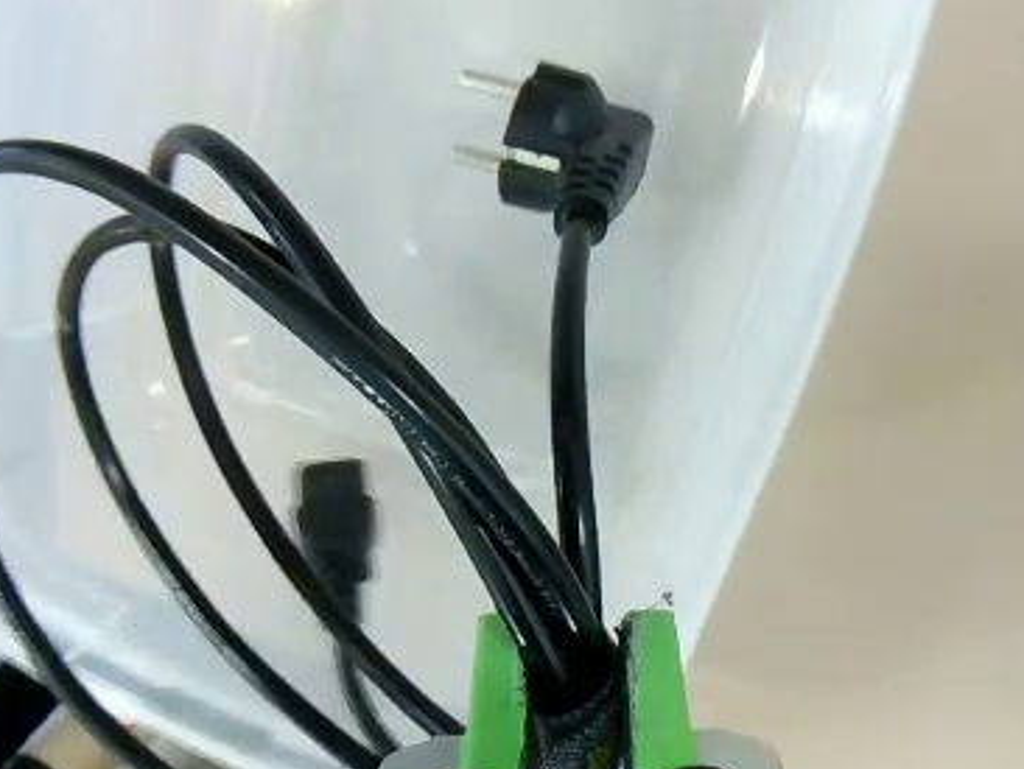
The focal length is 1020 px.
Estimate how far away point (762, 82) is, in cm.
26.1
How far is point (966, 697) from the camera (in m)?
0.317
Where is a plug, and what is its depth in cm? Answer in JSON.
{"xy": [569, 160], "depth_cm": 21.1}
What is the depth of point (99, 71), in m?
0.248
